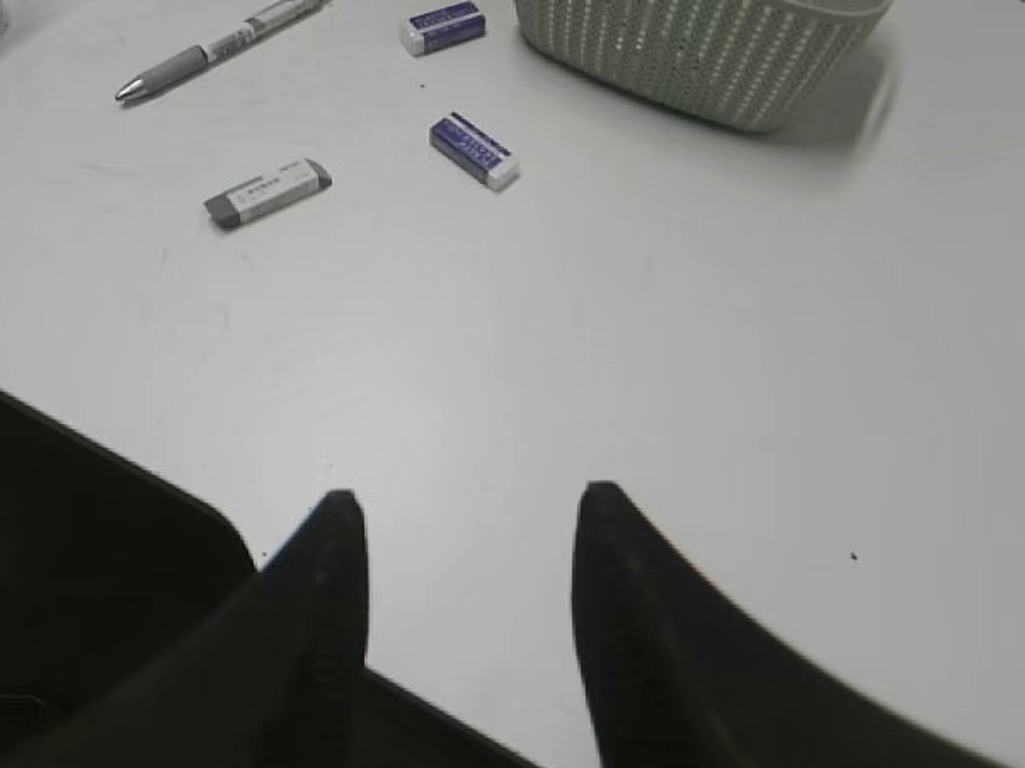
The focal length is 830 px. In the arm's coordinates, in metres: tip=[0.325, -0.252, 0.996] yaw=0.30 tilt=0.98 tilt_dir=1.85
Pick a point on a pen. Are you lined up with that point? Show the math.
Pen: pixel (218, 46)
Going straight down, the gripper lands at: (451, 756)
Offset right in the image ≈ -0.132 m
Offset up in the image ≈ 0.368 m
Image right, in the arm's axes = (cos(yaw), sin(yaw)) = (cos(0.30), sin(0.30)) = (0.955, 0.296)
Image up, in the arm's axes = (-sin(yaw), cos(yaw)) = (-0.296, 0.955)
Move = offset right * image right + offset up * image up = -0.132 * (0.955, 0.296) + 0.368 * (-0.296, 0.955) = (-0.235, 0.312) m
New position = tip + move = (0.325, -0.252) + (-0.235, 0.312) = (0.090, 0.060) m
Distance to move = sqrt((-0.235)^2 + 0.312^2) = 0.391 m
Lined up (within 0.02 m)? 0.391 >= 0.02, so no
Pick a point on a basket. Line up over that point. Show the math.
Basket: pixel (704, 50)
Going straight down, the gripper lands at: (451, 756)
Offset right in the image ≈ 0.128 m
Offset up in the image ≈ 0.326 m
Image right, in the arm's axes = (cos(yaw), sin(yaw)) = (cos(0.30), sin(0.30)) = (0.955, 0.296)
Image up, in the arm's axes = (-sin(yaw), cos(yaw)) = (-0.296, 0.955)
Move = offset right * image right + offset up * image up = 0.128 * (0.955, 0.296) + 0.326 * (-0.296, 0.955) = (0.026, 0.349) m
New position = tip + move = (0.325, -0.252) + (0.026, 0.349) = (0.351, 0.097) m
Distance to move = sqrt(0.026^2 + 0.349^2) = 0.350 m
Lined up to begin with (within 0.02 m)? 0.350 >= 0.02, so no
